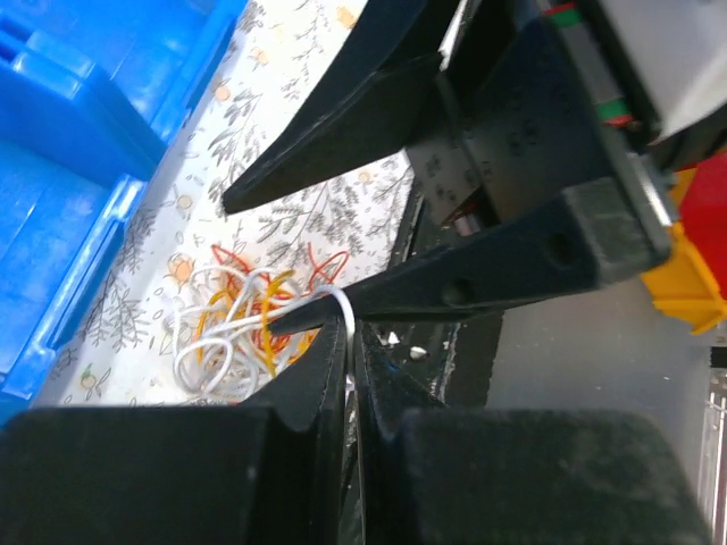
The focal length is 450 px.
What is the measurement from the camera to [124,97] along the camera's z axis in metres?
0.214

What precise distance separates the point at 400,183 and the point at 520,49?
295mm

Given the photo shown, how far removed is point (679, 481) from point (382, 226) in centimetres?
35.9

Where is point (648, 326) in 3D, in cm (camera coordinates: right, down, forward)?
(36.3, 6.2, 54.6)

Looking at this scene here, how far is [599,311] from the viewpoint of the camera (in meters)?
0.506

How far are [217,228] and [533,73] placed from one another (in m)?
0.260

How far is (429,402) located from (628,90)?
7.9 centimetres

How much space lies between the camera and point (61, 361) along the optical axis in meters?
0.271

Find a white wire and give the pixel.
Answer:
(348,317)

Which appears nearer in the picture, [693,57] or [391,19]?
[693,57]

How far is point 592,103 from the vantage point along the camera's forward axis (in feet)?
0.305

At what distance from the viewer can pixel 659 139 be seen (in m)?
0.097

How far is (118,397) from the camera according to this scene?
28.3cm

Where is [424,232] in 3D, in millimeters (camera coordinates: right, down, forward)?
(64, -41, 407)

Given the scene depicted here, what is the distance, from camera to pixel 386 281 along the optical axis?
0.445 feet

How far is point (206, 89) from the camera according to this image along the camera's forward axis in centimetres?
29.8

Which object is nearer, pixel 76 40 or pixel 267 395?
pixel 267 395

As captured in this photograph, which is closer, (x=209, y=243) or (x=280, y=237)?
(x=209, y=243)
